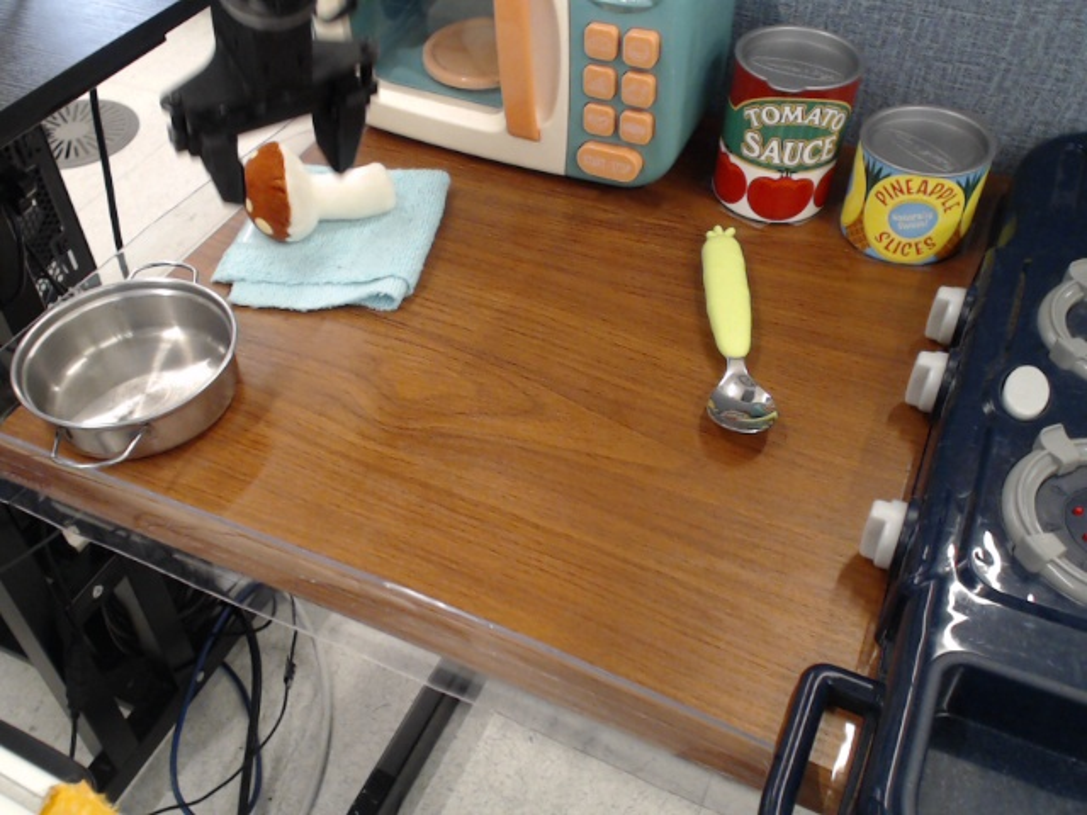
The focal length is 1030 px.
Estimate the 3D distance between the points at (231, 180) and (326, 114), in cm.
6.0
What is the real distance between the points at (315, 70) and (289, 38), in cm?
3.4
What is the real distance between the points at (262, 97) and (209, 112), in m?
0.03
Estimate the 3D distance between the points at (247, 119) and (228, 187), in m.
0.04
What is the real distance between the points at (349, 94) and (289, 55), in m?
0.05
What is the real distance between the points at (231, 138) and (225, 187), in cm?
3.0
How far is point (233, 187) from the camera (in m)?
0.49
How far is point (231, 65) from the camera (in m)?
0.47
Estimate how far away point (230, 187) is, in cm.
49.3
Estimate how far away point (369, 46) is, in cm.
48.7
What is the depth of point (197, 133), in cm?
46.6
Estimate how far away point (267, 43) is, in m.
0.44
